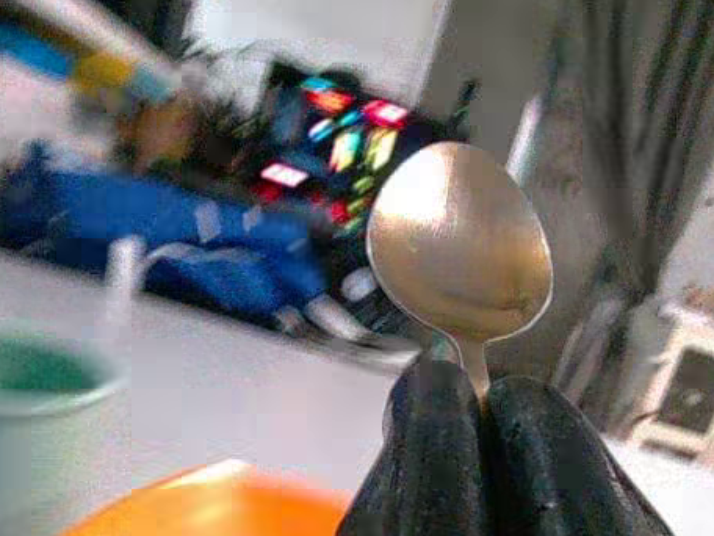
How broad is the spoon?

About 4.3 cm

camera to the spoon distance pls

About 13.2 cm

